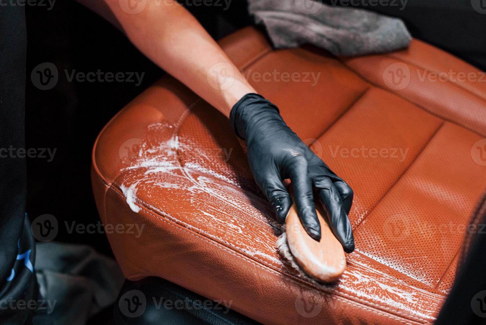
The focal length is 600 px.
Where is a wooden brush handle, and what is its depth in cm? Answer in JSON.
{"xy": [313, 250], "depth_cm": 58.1}
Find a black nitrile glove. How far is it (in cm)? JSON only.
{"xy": [290, 165], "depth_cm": 65.8}
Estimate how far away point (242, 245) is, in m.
0.606
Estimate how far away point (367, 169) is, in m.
0.731
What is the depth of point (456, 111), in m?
0.823
